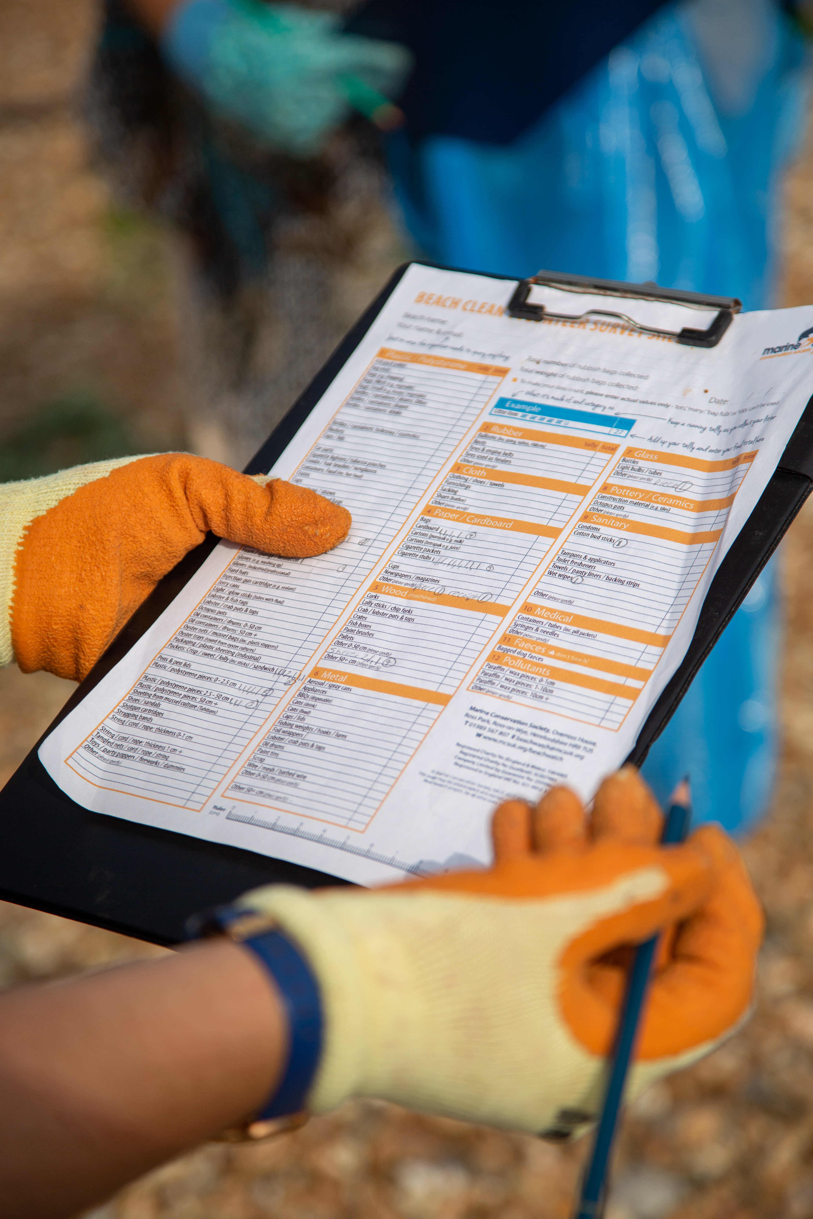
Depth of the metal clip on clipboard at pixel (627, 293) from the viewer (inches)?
Around 24.1 in
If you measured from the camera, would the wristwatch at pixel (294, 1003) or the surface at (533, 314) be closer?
The wristwatch at pixel (294, 1003)
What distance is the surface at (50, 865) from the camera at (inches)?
Around 19.6 in
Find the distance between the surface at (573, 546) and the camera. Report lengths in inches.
Around 21.2 in
